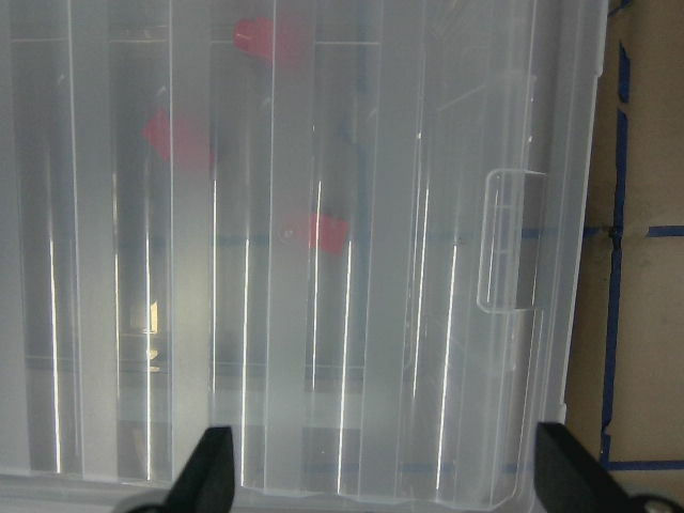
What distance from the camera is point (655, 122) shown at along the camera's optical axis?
45.5 centimetres

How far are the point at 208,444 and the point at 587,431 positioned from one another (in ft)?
1.560

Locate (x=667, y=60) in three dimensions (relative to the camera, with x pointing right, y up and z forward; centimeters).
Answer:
(29.1, 17.6, 44.8)

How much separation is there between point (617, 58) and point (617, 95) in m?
0.033

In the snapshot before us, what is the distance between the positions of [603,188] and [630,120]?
6.6 centimetres

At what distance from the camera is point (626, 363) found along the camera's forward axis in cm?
48.6

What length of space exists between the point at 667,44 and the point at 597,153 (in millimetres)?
113

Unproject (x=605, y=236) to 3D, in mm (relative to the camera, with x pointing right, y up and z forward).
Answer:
(245, 16, 470)

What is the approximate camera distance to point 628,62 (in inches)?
17.67

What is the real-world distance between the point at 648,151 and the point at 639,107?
0.135 feet

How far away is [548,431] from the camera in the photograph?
0.138 m

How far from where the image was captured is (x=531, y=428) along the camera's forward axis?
15.32 inches

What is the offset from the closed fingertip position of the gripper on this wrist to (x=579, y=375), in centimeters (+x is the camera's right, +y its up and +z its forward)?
(21.8, -6.1, 32.9)

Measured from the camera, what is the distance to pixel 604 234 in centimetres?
47.0

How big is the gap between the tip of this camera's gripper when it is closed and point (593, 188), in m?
0.396

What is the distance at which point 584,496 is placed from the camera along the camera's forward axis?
11.5cm

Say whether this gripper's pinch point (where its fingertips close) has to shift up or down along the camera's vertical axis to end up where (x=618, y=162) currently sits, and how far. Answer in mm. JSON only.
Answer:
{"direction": "up", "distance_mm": 144}

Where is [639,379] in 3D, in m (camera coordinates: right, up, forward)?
(0.289, -0.126, 0.488)

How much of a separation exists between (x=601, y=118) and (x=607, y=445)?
0.324 meters

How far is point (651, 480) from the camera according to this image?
1.646 feet

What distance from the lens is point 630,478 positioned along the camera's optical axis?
0.502m
